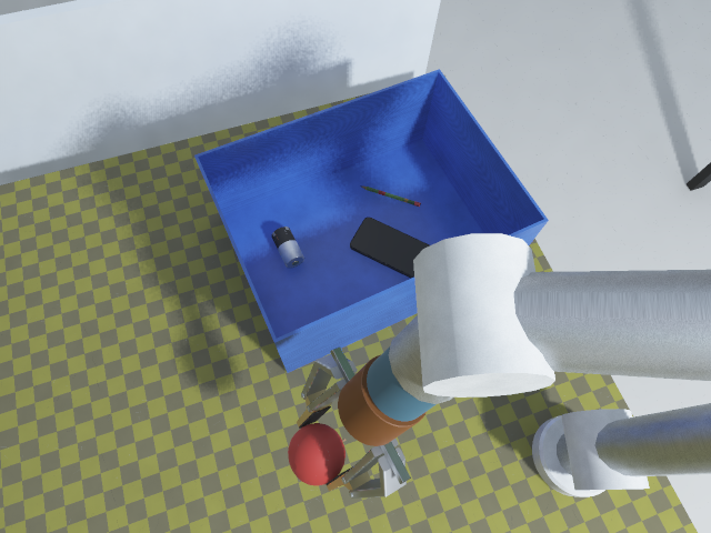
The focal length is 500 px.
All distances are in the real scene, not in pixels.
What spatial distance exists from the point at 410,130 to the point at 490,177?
197mm

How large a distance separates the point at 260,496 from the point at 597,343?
553mm

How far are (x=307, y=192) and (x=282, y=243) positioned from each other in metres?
0.126

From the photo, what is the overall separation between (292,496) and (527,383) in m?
0.484

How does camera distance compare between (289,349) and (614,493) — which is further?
(614,493)

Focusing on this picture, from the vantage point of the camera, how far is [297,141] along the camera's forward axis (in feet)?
2.537

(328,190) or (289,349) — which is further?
(328,190)

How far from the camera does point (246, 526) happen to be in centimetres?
66.7

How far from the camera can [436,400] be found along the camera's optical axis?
1.189 feet

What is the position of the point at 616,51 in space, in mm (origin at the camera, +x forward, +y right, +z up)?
(2210, 1154, 952)

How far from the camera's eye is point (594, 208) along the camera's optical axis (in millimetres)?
1873

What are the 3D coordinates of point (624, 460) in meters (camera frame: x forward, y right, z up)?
(0.553, 0.299, -0.215)

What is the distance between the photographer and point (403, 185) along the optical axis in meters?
0.892

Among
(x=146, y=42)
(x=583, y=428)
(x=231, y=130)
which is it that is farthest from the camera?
(x=231, y=130)

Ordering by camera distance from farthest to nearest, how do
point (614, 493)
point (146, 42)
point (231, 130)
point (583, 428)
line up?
point (231, 130) → point (146, 42) → point (614, 493) → point (583, 428)

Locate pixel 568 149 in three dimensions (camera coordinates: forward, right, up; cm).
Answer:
(198.1, 84.5, 46.6)

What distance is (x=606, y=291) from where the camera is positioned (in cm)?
28.3

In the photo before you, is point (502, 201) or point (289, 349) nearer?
point (289, 349)

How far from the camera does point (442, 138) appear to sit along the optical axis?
85.8 cm

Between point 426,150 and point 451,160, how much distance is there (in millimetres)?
81

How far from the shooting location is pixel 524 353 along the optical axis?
0.288 metres

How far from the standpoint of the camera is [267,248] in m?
0.833

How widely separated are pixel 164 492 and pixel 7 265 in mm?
452
